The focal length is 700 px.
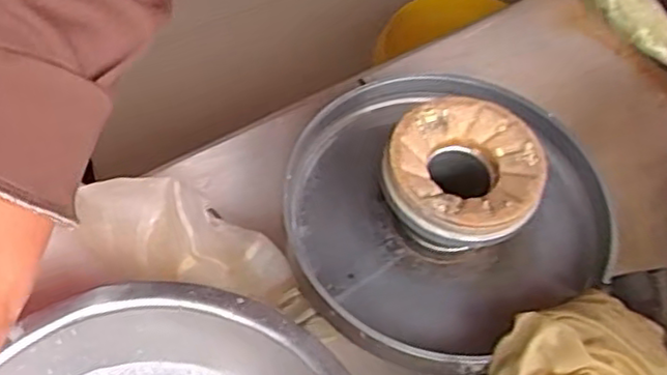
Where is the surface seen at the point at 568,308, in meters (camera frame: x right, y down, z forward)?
(0.154, 0.080, 0.481)

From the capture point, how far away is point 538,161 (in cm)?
49.0

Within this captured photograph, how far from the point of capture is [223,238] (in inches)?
21.77

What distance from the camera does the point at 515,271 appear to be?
545mm

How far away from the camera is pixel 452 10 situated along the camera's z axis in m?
1.13

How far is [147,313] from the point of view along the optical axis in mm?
476

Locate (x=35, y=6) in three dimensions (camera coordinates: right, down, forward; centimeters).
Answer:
(-12.2, -7.4, 28.0)

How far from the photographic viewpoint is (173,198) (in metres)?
0.54

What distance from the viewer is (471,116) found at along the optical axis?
507mm

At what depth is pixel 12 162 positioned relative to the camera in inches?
10.19

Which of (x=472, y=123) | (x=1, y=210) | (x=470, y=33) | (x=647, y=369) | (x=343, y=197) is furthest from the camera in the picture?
(x=470, y=33)

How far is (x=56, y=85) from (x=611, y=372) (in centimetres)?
35.9

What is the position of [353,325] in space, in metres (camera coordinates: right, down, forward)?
(0.013, 0.095, 0.485)

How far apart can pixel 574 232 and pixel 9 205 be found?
0.44 metres

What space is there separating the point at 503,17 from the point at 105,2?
2.004 ft

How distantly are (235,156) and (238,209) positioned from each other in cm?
5.1

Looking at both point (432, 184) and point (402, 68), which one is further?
point (402, 68)

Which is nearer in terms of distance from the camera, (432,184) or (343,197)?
(432,184)

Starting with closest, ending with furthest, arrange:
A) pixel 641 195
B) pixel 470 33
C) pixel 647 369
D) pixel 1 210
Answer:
pixel 1 210 → pixel 647 369 → pixel 641 195 → pixel 470 33

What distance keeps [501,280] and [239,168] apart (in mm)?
252

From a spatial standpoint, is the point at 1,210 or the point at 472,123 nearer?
the point at 1,210

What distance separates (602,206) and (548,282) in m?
0.07

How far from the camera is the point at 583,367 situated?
17.56 inches
